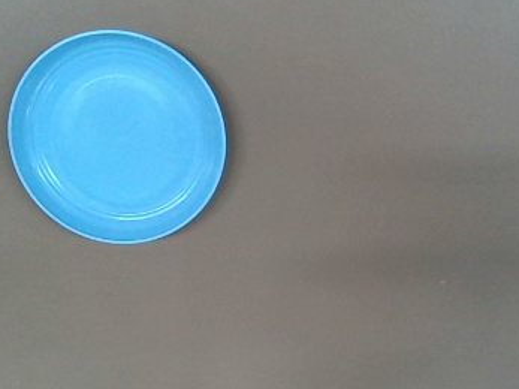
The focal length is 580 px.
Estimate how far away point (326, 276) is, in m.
0.61
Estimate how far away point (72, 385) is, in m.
0.64
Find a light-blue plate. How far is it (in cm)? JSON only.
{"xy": [115, 121], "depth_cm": 54.5}
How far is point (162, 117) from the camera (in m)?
0.55
